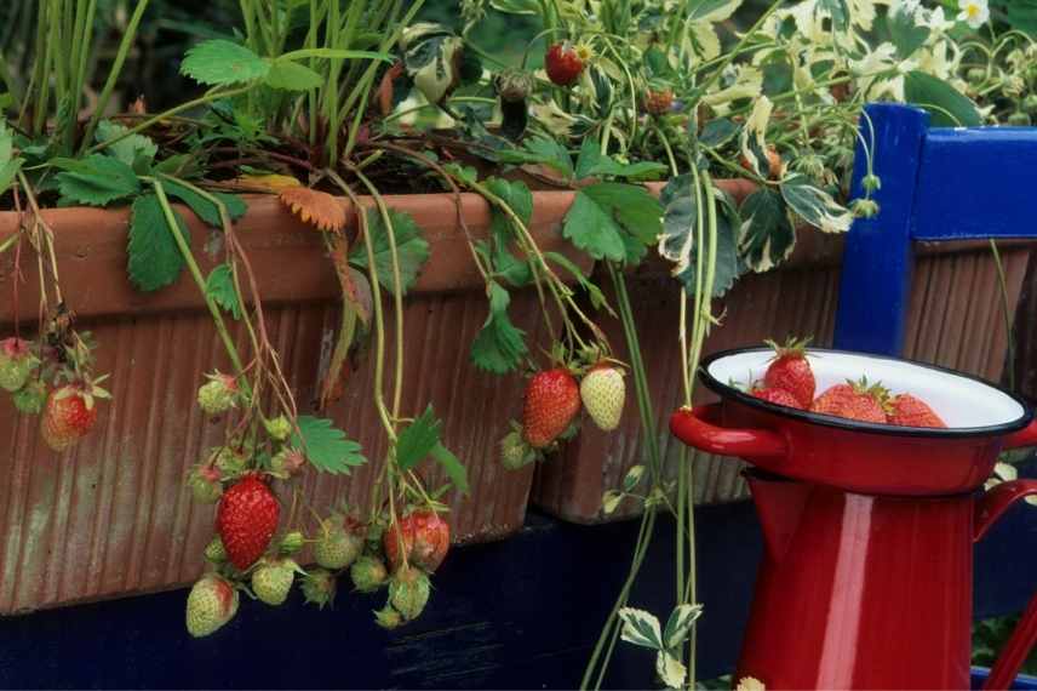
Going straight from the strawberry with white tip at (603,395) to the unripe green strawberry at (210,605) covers 195 millimetres.
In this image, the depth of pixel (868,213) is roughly 1217 millimetres.
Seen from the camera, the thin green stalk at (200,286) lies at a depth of 1017 millimetres.
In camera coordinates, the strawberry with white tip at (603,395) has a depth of 1065 millimetres.
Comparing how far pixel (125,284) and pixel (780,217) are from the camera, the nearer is pixel (125,284).
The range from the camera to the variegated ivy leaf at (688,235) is 1167 millimetres.
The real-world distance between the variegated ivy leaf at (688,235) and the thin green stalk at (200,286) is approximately 259 millimetres.
